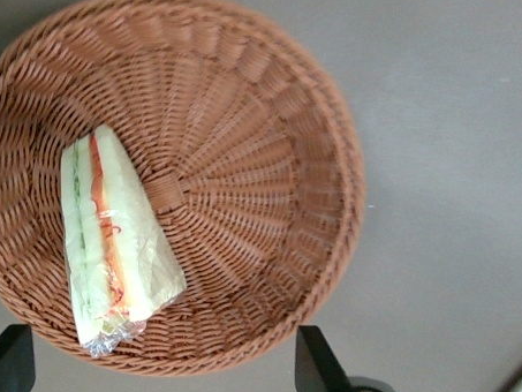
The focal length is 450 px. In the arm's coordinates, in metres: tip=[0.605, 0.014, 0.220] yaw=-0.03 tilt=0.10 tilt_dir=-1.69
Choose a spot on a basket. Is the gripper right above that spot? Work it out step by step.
Basket: pixel (233, 125)
Spot straight below the gripper: (186, 188)
Gap right in the image ≈ 0.037 m
Gap up in the image ≈ 0.049 m
Image right, in the arm's axes = (cos(yaw), sin(yaw)) = (cos(-0.03), sin(-0.03)) = (1.000, -0.030)
Image up, in the arm's axes = (-sin(yaw), cos(yaw)) = (0.030, 1.000)
Move = gap right × image right + gap up × image up = 0.037 × (1.000, -0.030) + 0.049 × (0.030, 1.000) = (0.038, 0.048) m
New position = tip + move = (0.605, 0.014) + (0.038, 0.048) = (0.643, 0.062) m
Length of the move = √(0.038² + 0.048²) = 0.061 m
Lined up (within 0.02 m)? 0.061 ≥ 0.02, so no
